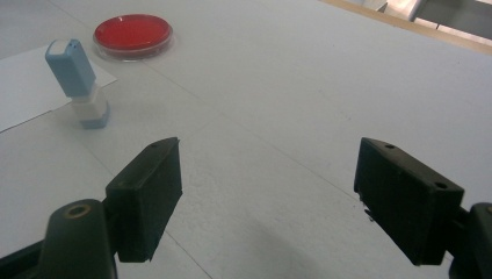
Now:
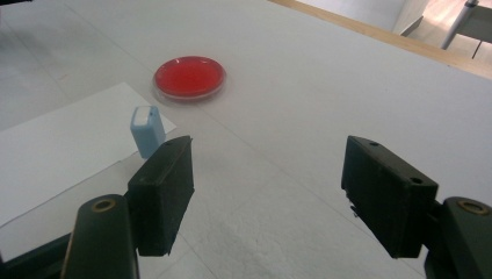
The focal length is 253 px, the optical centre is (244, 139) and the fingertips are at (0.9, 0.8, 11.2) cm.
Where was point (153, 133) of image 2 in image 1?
[74, 66]
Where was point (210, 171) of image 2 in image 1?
[148, 116]
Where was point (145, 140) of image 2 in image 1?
[67, 75]
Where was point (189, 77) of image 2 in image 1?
[132, 32]
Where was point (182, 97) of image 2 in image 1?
[123, 50]
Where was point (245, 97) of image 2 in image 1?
[192, 51]
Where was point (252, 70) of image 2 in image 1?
[201, 28]
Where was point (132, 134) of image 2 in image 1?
[50, 67]
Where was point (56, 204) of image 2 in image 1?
out of view
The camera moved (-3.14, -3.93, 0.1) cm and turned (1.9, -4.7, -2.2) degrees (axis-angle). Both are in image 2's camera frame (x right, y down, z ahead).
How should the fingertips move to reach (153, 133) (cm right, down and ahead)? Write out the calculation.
In image 1: (74, 66)
Lens distortion: small
Corrected for the turn = (74, 66) rotated by (-1.9, 4.7, 2.2) degrees = (106, 73)
Disparity in y = 73 − 133 = -60 px
Pixels from centre = 73 − 139 = -66 px
Depth = (focal length × move down − pixels from centre × move ahead) ÷ disparity = (253 × (-3.93) − (-66) × 0.1) ÷ (-60) = (-994.29 − (-6.6)) ÷ (-60) = -987.69 ÷ (-60) = 16.5 cm
Right of the camera = (x − centre x) × depth ÷ focal length = (153 − 244) × 16.5 ÷ 253 = -5.9 cm
Down from the camera = (y − centre y) × depth ÷ focal length = (133 − 139) × 16.5 ÷ 253 = -0.4 cm
Offset = (right, down, depth) − fingertips = (-5.9, -0.4, 16.5) − (0.9, 0.8, 11.2) = (-6.8, -1.2, 5.3) cm
Is that point where the fingertips would close? no
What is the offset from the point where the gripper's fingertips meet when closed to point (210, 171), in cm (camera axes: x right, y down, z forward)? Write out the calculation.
In image 1: (148, 116)
Lens distortion: small
Corrected for the turn = (148, 116) rotated by (-1.9, 4.7, 2.2) degrees = (172, 122)
Disparity in y = 122 − 171 = -49 px
Pixels from centre = 122 − 139 = -17 px
Depth = (focal length × move down − pixels from centre × move ahead) ÷ disparity = (253 × (-3.93) − (-17) × 0.1) ÷ (-49) = (-994.29 − (-1.7)) ÷ (-49) = -992.59 ÷ (-49) = 20.3 cm
Right of the camera = (x − centre x) × depth ÷ focal length = (210 − 244) × 20.3 ÷ 253 = -2.7 cm
Down from the camera = (y − centre y) × depth ÷ focal length = (171 − 139) × 20.3 ÷ 253 = 2.6 cm
Offset = (right, down, depth) − fingertips = (-2.7, 2.6, 20.3) − (0.9, 0.8, 11.2) = (-3.6, 1.8, 9.1) cm
Is that point where the fingertips would close? no
